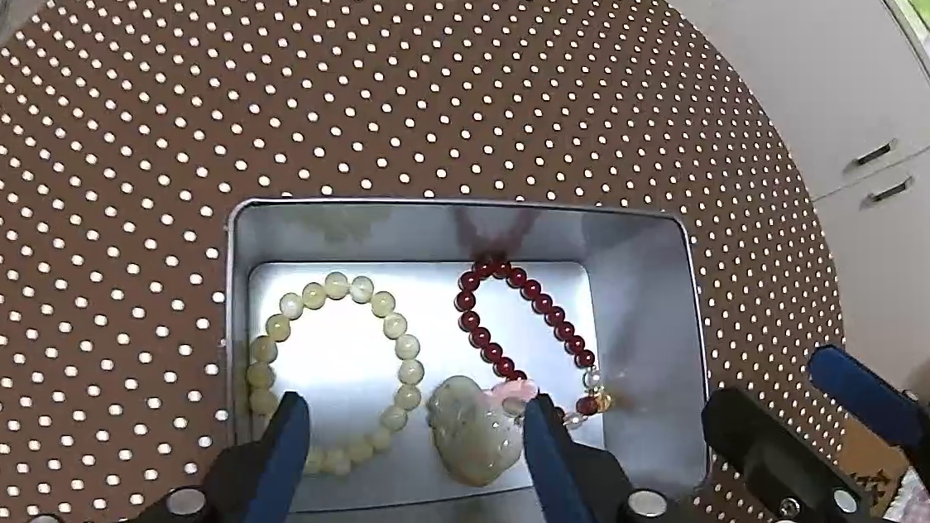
### If you counted objects on each side of the photo's vertical midline, which side's count, left or right, would include the silver tin box at (681, 275)?
right

### For someone standing in front of the camera and facing it, is the silver tin box at (681, 275) to their right or left?
left

